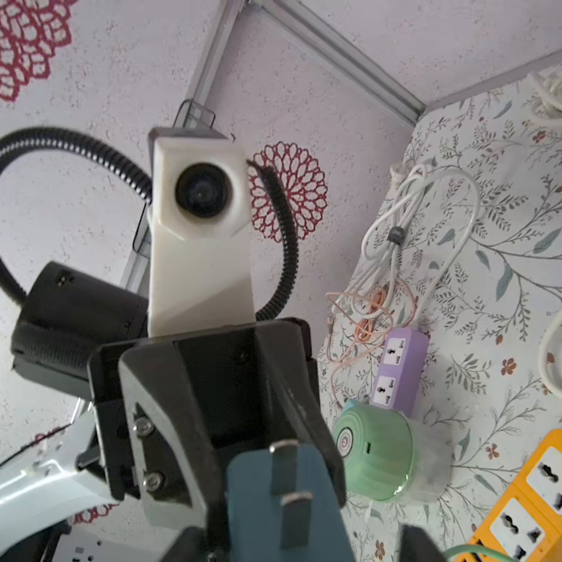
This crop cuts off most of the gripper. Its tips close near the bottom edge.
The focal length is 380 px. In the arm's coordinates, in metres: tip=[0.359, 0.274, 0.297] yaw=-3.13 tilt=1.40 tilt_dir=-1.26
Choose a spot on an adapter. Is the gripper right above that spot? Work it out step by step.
Adapter: at (286, 548)
Going straight down, the gripper lands at: (305, 550)
Offset right in the picture ≈ 0.011 m (as if seen from straight overhead; perspective puts the point's pixel left of the landing spot)
Offset up in the picture ≈ -0.004 m
Picture right, in the arm's axes = (cos(yaw), sin(yaw)) = (cos(-3.13), sin(-3.13)) = (-1.000, -0.012)
Picture up, in the arm's axes = (-sin(yaw), cos(yaw)) = (0.012, -1.000)
Move = offset right × picture right + offset up × picture up = 0.011 × (-1.000, -0.012) + (-0.004) × (0.012, -1.000) = (-0.011, 0.004) m
Target = tip + move = (0.359, 0.274) + (-0.011, 0.004) = (0.348, 0.278) m
Length of the move = √((-0.011)² + 0.004²) = 0.012 m
Lined up (within 0.02 m)? 0.012 < 0.02, so yes
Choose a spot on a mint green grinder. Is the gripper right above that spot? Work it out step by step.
Mint green grinder: at (369, 454)
Going straight down, the gripper lands at: (305, 550)
Offset right in the picture ≈ -0.167 m (as if seen from straight overhead; perspective puts the point's pixel right of the landing spot)
Offset up in the picture ≈ 0.143 m
Picture right, in the arm's axes = (cos(yaw), sin(yaw)) = (cos(-3.13), sin(-3.13)) = (-1.000, -0.012)
Picture up, in the arm's axes = (-sin(yaw), cos(yaw)) = (0.012, -1.000)
Move = offset right × picture right + offset up × picture up = -0.167 × (-1.000, -0.012) + 0.143 × (0.012, -1.000) = (0.169, -0.141) m
Target = tip + move = (0.359, 0.274) + (0.169, -0.141) = (0.528, 0.133) m
Length of the move = √(0.169² + (-0.141)²) = 0.220 m
Lined up (within 0.02 m)? 0.220 ≥ 0.02, so no
